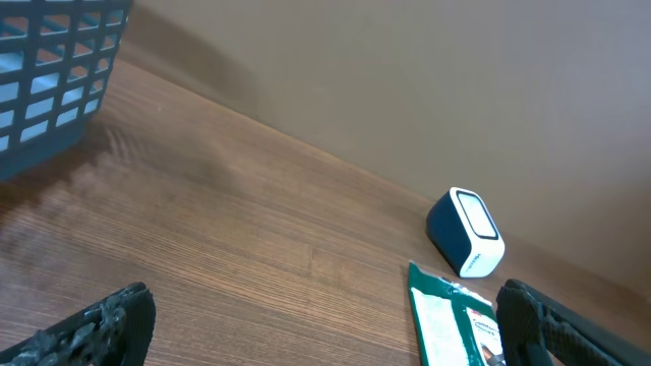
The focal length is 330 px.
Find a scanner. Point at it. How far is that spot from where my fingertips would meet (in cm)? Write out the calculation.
Where the fingertips would meet: at (323, 300), depth ≈ 9.5 cm
Scanner: at (465, 233), depth ≈ 47.6 cm
Ahead = object depth - fingertip depth = 47.6 - 9.5 = 38.1 cm
Right of the fingertips ≈ 20.1 cm
Down from the fingertips ≈ 3.8 cm
Distance = √(ahead² + right² + down²) = √(38.1² + 20.1² + 3.8²) = 43.2 cm
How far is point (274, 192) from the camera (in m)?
0.44
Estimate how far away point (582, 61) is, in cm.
55.5
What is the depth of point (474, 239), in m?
0.47
